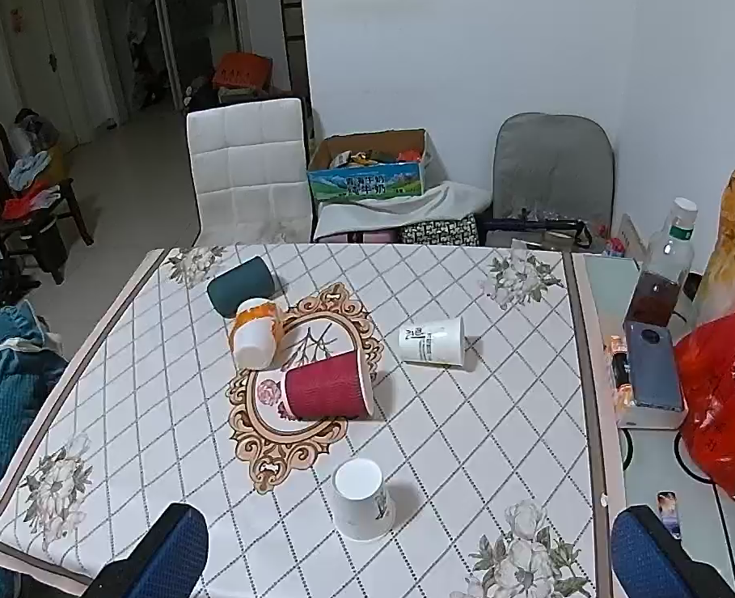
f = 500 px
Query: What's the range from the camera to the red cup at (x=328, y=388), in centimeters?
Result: 61.4 centimeters
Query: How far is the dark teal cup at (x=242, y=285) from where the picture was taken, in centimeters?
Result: 82.5 centimeters
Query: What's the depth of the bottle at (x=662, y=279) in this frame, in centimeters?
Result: 66.7 centimeters
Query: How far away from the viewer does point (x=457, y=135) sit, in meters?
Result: 1.548 meters
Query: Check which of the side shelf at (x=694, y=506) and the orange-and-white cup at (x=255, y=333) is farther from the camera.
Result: the orange-and-white cup
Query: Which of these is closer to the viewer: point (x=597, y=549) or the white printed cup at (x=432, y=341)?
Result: point (x=597, y=549)
